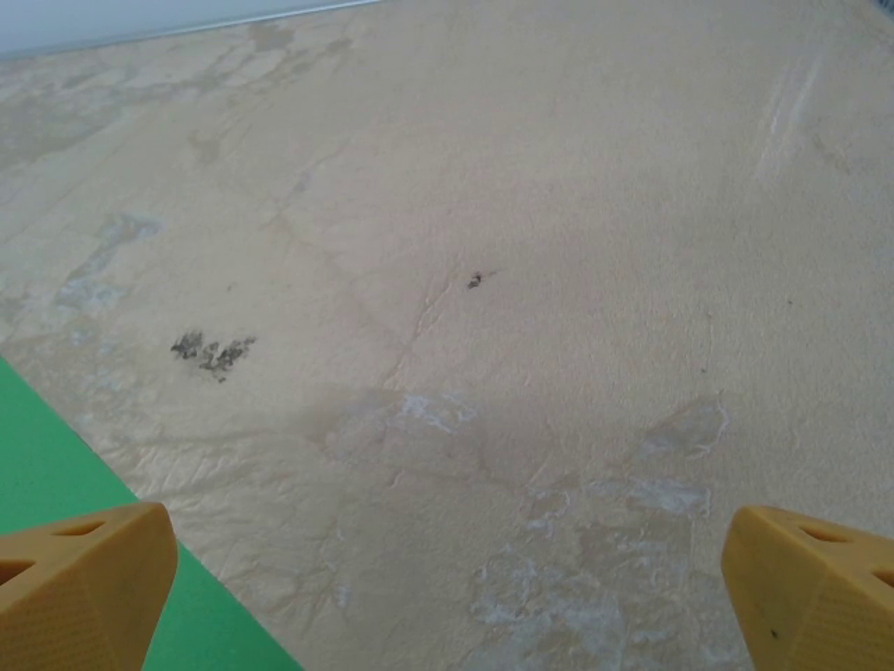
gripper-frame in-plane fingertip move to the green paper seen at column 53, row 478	5.0 in to the left, then 1.9 in down
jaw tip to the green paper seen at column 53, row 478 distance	6.0 in
